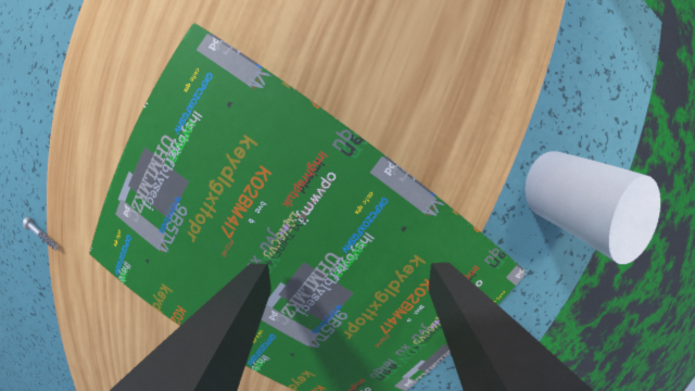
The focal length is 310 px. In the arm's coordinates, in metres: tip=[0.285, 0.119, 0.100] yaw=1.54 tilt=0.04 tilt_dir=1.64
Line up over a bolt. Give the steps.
Bolt: pixel (30, 225)
Where the gripper would land: (348, 258)
Error right in the image ≈ -0.221 m
Error up in the image ≈ 0.009 m
Image right, in the arm's axes = (cos(yaw), sin(yaw)) = (cos(1.54), sin(1.54)) = (0.031, 1.000)
Image up, in the arm's axes = (-sin(yaw), cos(yaw)) = (-1.000, 0.031)
Move = error right × image right + error up × image up = -0.221 × (0.031, 1.000) + 0.009 × (-1.000, 0.031) = (-0.016, -0.221) m
Goal = tip + move = (0.285, 0.119) + (-0.016, -0.221) = (0.269, -0.102) m
Length of the move = √((-0.016)² + (-0.221)²) = 0.222 m
Lined up before the move (within 0.02 m)? 0.222 ≥ 0.02, so no
